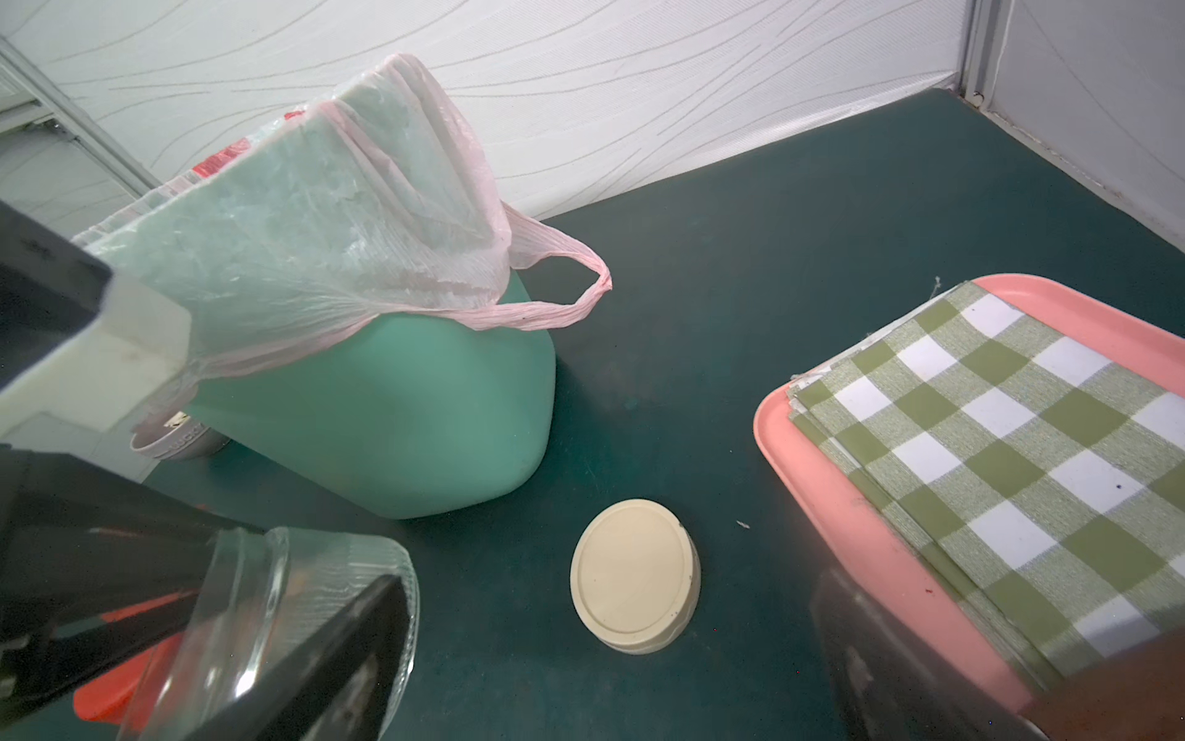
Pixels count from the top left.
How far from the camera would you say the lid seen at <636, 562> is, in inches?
Close to 10.2 inches.
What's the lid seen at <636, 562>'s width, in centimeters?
I'd estimate 8.2 centimeters.
